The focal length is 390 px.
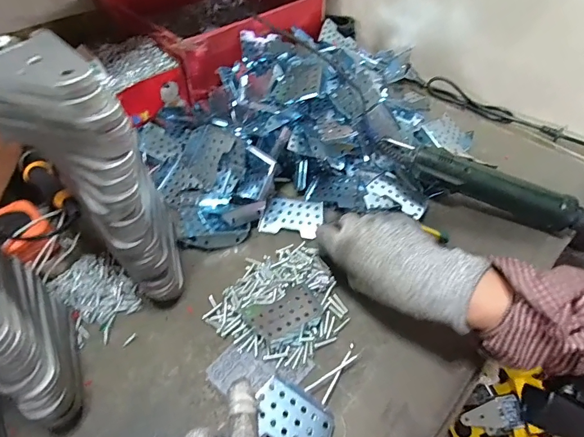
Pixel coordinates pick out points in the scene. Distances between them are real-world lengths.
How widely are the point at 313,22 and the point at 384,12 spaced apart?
125 millimetres

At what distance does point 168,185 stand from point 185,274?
13.5cm

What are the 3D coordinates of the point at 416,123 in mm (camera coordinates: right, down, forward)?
(174, -132, 539)

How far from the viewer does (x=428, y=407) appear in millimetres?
322

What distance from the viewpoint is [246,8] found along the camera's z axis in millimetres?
781

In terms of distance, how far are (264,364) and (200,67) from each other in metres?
0.433

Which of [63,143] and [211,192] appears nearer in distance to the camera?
[63,143]

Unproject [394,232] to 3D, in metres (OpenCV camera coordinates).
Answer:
(0.090, 0.013, 0.338)

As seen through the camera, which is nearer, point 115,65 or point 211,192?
point 211,192

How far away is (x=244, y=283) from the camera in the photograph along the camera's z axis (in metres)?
0.393

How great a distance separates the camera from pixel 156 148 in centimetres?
50.2

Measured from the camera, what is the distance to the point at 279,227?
0.444 m

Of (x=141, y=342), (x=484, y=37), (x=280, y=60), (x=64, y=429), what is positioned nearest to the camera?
(x=64, y=429)

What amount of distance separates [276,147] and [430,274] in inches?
8.81

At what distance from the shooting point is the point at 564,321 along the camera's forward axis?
0.249 metres

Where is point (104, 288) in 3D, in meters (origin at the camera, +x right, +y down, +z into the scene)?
(-0.190, 0.071, 0.390)

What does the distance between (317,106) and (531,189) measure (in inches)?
10.53

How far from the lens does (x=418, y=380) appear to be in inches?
13.20

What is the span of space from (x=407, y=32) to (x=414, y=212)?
15.31 inches

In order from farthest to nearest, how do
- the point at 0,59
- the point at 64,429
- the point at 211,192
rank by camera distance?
the point at 211,192 > the point at 64,429 > the point at 0,59

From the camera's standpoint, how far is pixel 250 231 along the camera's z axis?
0.441 meters

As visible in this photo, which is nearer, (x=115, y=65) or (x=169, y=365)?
(x=169, y=365)

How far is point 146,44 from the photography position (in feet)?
1.876
